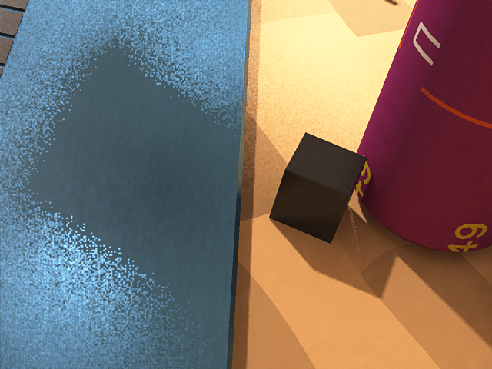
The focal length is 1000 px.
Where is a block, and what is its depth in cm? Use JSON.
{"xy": [317, 187], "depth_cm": 34.9}
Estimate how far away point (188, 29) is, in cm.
42.2
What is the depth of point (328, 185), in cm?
34.8
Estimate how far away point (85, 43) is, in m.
0.398
